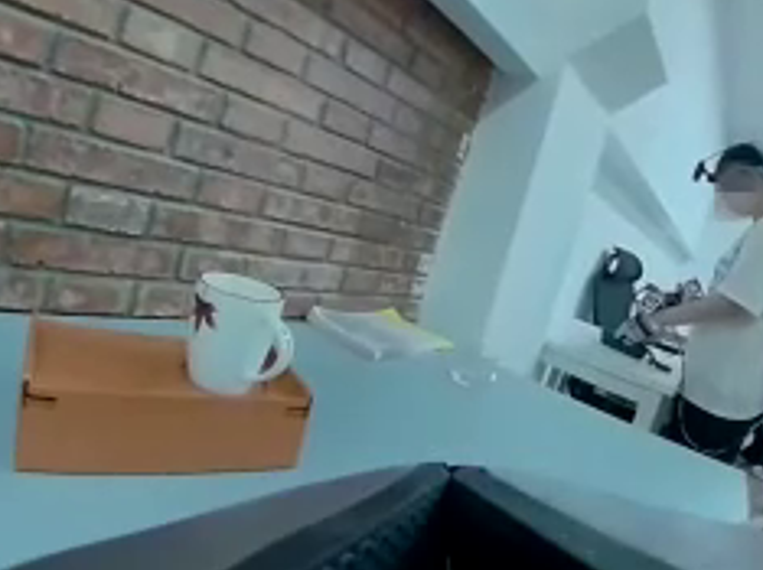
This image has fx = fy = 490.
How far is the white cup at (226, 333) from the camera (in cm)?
40.3
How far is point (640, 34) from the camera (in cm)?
105.8
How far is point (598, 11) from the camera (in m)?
1.048
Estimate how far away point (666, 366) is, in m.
1.553
